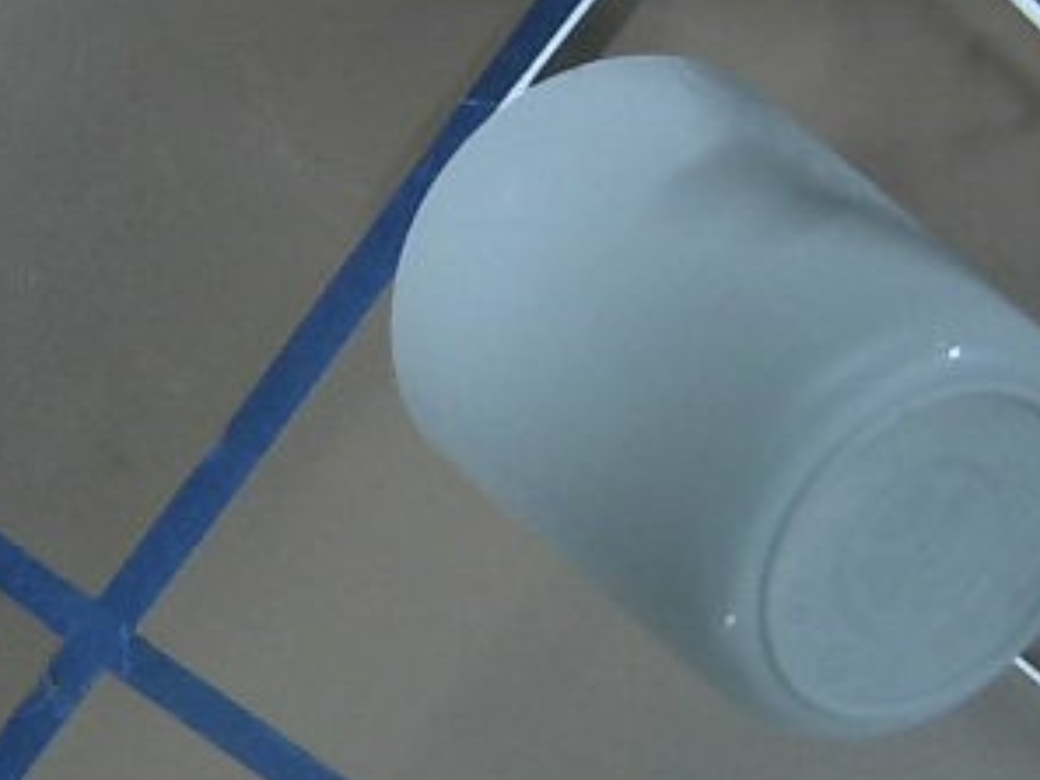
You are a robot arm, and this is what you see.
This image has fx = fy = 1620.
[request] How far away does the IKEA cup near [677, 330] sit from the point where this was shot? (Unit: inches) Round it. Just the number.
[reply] 8
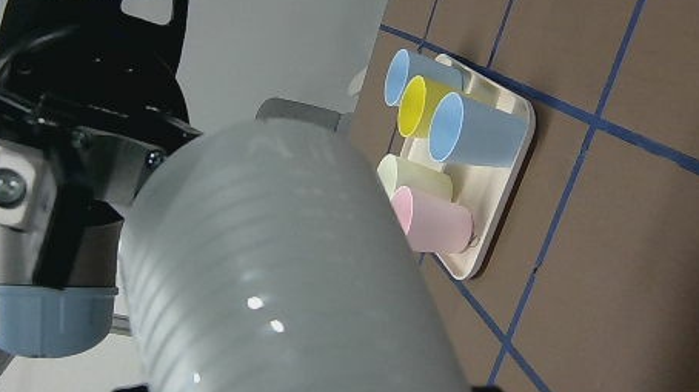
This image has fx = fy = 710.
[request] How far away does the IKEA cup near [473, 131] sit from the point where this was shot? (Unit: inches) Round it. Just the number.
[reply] 29
